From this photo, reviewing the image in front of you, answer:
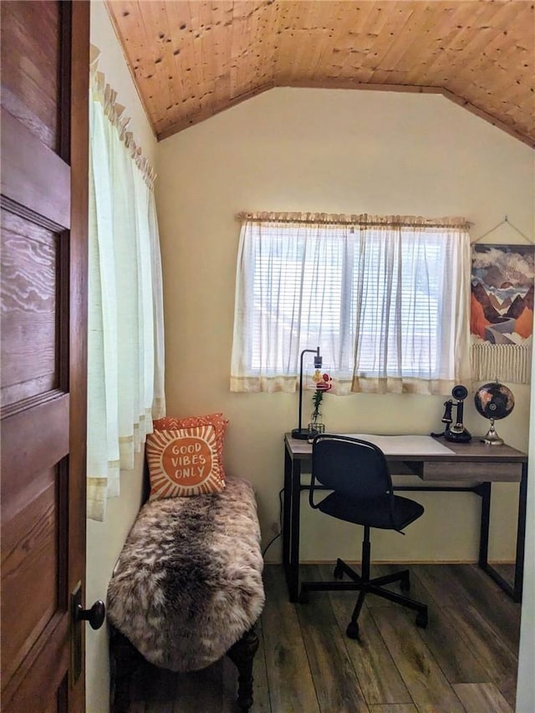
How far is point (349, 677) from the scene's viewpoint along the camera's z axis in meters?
2.14

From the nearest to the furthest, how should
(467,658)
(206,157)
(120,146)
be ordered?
(120,146), (467,658), (206,157)

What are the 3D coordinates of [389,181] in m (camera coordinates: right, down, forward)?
(0.77, -1.09, 3.06)

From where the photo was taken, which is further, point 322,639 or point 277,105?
point 277,105

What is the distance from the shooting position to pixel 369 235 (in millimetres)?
3033

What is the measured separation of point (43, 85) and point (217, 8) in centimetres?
153

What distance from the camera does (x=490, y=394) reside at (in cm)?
297

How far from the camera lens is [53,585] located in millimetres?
865

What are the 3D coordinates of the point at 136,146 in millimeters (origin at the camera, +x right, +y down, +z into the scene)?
(-591, -947, 2209)

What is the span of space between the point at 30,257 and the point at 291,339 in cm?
234

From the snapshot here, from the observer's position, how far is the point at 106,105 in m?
1.56

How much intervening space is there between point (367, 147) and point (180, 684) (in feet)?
9.97

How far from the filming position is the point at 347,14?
2242mm

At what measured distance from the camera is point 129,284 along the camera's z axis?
1.87 m

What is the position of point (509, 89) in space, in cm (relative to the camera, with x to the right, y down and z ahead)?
(133, -146, 268)

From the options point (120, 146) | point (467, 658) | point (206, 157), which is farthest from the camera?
point (206, 157)

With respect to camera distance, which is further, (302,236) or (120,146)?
(302,236)

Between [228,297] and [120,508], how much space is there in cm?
146

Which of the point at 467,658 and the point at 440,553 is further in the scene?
the point at 440,553

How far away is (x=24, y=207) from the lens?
2.29 feet

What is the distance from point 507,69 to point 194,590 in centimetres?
289

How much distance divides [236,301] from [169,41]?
1380 millimetres

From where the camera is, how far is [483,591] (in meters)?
2.88
